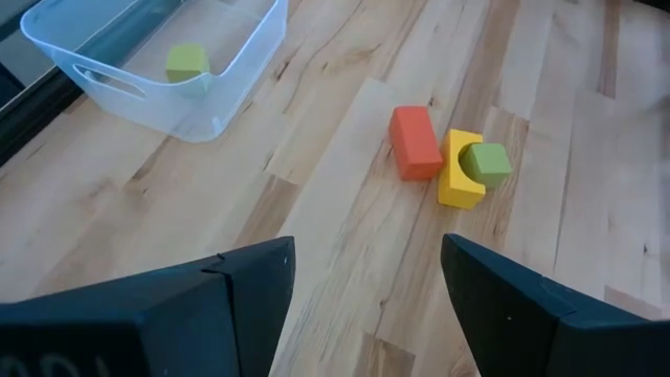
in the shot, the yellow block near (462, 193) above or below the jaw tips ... above
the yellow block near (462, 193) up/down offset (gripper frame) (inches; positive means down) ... 1.6
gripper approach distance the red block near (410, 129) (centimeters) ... 20.0
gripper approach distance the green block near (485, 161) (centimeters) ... 18.2
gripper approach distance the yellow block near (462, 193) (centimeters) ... 16.5
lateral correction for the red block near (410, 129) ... right
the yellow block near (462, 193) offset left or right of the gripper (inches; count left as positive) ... -3.6
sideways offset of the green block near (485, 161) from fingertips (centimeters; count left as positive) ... -11.4
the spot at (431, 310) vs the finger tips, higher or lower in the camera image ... lower
